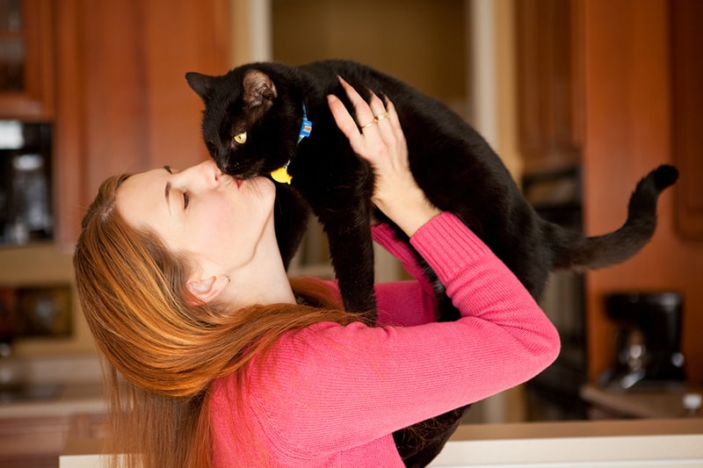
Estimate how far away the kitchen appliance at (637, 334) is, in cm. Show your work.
Endpoints: (631, 292), (631, 387)
True size ~ 30.7 cm
Apparent size = 387 - 292 = 95 px
Focal length ~ 740 px
Distance from the camera = focal length * true size / apparent size = 740 * 30.7 / 95 = 239.1 cm
